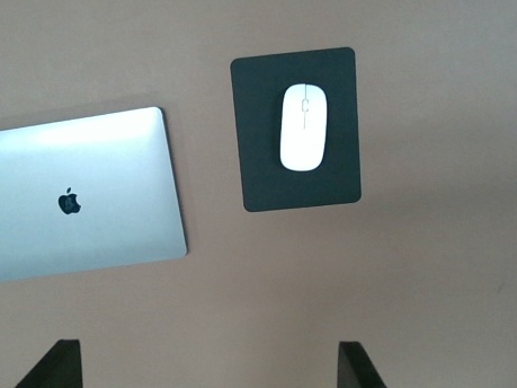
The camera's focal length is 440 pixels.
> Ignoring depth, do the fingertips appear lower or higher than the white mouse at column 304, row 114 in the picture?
lower
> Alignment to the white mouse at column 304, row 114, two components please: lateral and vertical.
9.7 cm right, 13.5 cm up
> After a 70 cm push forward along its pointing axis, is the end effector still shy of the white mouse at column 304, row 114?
no
